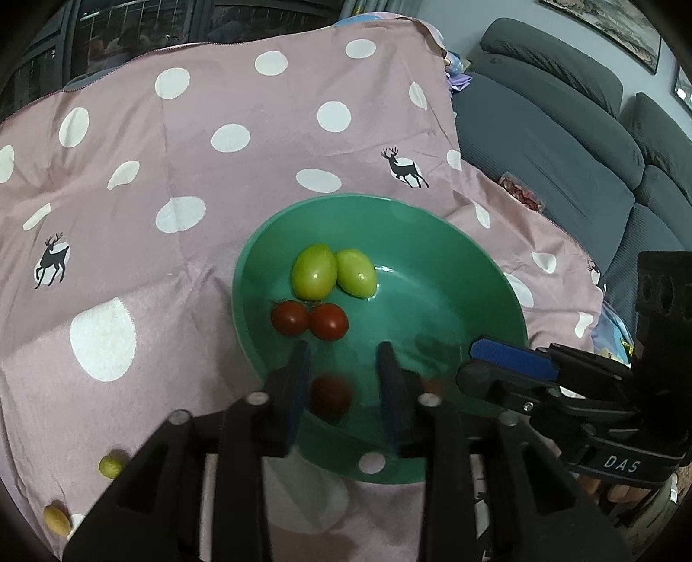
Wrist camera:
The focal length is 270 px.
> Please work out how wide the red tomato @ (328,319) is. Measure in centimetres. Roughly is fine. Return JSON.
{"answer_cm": 3}
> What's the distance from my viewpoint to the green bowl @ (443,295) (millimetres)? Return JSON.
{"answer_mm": 256}
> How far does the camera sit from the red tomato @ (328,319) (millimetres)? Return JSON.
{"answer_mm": 204}
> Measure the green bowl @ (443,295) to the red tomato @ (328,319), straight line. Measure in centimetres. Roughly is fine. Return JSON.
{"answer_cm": 12}
